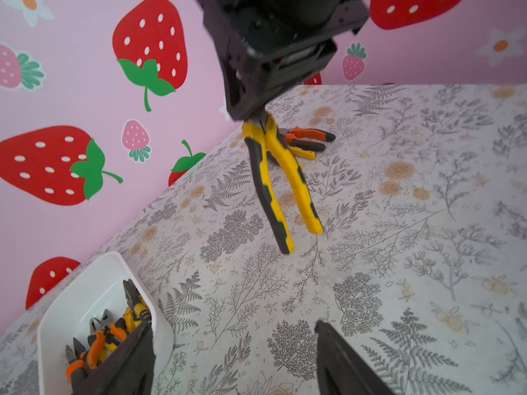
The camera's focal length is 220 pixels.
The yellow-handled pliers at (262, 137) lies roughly 13.2 centimeters from the fingertips.
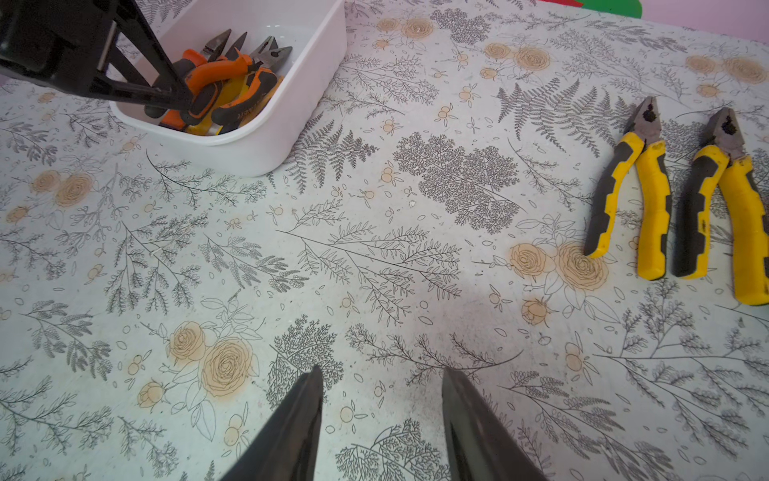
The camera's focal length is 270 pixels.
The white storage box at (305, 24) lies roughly 39.4 centimeters from the fingertips.
